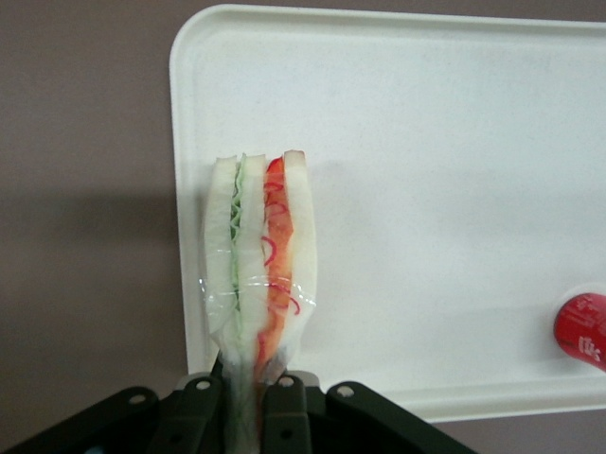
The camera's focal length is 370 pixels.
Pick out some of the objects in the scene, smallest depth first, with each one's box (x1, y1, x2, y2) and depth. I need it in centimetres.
white plastic tray: [170, 6, 606, 421]; 24.5 cm
red can: [554, 293, 606, 372]; 25.9 cm

